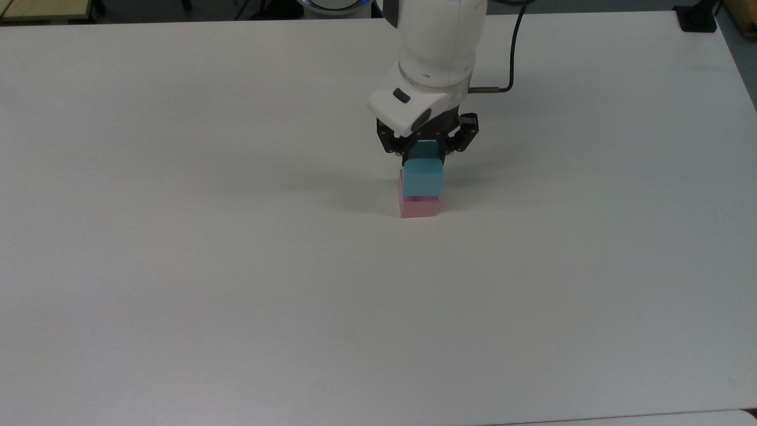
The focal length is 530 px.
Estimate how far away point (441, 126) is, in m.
0.668
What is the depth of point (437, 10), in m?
0.492
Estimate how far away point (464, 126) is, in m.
0.723
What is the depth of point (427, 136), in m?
0.729
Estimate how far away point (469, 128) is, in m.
0.714
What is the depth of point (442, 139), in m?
0.727
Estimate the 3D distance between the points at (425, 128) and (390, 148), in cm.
9.6
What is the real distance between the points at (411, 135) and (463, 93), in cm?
11.9
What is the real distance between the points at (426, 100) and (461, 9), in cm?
12.1
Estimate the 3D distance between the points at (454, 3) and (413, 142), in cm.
26.4
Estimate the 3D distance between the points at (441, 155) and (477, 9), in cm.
30.3
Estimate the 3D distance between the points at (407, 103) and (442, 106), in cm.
4.4
